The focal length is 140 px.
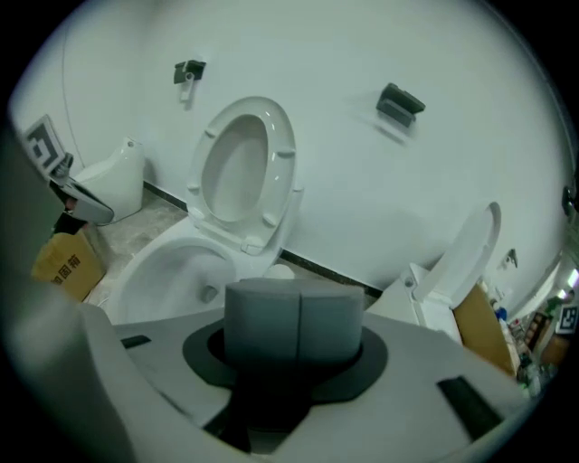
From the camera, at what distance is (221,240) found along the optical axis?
16.67 inches

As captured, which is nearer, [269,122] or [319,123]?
[269,122]

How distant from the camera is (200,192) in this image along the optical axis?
1.294 ft

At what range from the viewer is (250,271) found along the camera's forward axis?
39.0 cm

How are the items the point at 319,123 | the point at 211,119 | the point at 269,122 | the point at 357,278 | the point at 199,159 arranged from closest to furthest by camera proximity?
the point at 269,122 < the point at 199,159 < the point at 319,123 < the point at 211,119 < the point at 357,278

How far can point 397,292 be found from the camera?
516 mm

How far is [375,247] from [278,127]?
2.588 feet

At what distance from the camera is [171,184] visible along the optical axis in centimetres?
92.0

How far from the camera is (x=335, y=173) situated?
596mm

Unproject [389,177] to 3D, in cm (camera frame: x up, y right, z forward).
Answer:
(25.3, 47.4, 52.9)

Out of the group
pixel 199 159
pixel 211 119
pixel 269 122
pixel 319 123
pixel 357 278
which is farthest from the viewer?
pixel 357 278

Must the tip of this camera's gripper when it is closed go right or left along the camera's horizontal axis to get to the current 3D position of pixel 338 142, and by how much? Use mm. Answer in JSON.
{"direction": "right", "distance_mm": 230}

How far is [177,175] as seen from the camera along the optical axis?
2.805 ft

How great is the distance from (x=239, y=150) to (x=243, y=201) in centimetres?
16.3

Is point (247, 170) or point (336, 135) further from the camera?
point (336, 135)

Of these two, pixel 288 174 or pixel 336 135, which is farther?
pixel 336 135

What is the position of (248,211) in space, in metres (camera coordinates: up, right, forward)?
(0.066, -0.129, 0.428)

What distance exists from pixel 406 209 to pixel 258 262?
0.754 m

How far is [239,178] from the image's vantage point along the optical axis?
408 millimetres

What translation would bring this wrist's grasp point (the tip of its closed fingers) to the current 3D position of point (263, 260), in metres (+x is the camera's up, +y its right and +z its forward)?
(-0.044, -0.074, 0.332)

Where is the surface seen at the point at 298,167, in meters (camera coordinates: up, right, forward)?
(0.313, 0.052, 0.629)

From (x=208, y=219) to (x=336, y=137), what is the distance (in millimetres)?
617

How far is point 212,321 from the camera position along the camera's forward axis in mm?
66

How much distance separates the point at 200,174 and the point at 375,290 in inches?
49.17

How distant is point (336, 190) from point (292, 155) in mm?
394

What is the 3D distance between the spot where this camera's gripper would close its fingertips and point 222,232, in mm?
380

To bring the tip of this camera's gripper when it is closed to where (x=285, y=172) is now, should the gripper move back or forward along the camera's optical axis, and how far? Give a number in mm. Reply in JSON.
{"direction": "forward", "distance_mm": 226}
